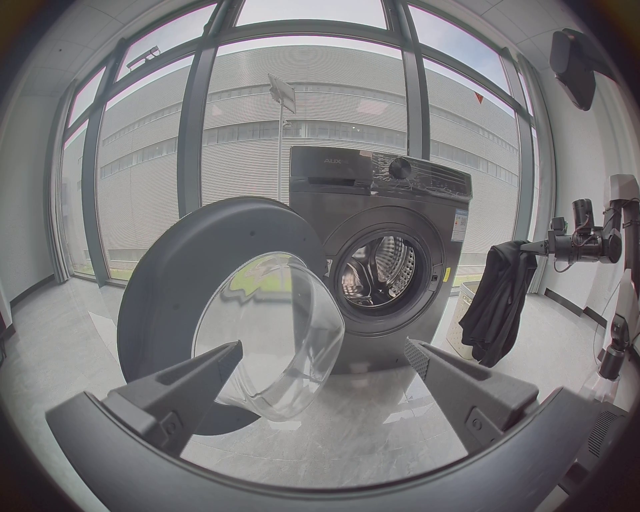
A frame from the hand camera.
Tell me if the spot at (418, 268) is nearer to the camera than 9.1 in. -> No.
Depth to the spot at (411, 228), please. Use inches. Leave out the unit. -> 19.0
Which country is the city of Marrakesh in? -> Marrakesh is in Morocco.
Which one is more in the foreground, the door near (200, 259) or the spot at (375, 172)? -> door near (200, 259)
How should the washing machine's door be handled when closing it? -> Swing it shut gently by its rim
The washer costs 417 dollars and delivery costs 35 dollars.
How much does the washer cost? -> 417 dollars
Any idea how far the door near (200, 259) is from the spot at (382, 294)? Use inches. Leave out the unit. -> 22.7
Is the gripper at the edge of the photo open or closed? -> It's open
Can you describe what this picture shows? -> A wide-angle view past a gripper's jaws shows a dark front-loading washing machine with its door open in front of tall windows, while a robot arm on the right holds a piece of black cloth.
